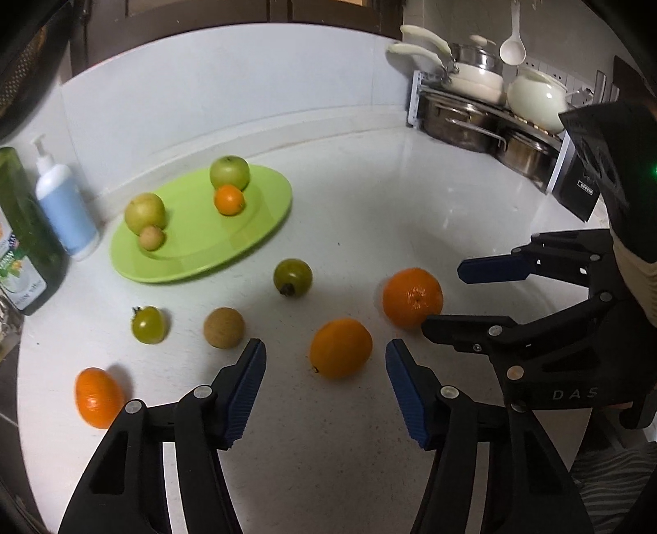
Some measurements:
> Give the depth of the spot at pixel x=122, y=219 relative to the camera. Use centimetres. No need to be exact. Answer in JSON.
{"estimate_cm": 28}
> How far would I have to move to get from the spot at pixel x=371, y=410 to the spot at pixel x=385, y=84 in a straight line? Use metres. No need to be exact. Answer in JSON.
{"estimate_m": 0.64}
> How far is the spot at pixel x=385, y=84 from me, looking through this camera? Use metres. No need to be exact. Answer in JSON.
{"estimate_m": 0.45}
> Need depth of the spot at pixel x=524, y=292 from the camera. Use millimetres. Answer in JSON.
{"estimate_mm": 191}
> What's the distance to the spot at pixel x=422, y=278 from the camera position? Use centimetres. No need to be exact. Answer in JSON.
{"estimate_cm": 15}
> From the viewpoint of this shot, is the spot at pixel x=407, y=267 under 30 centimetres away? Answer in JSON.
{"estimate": true}
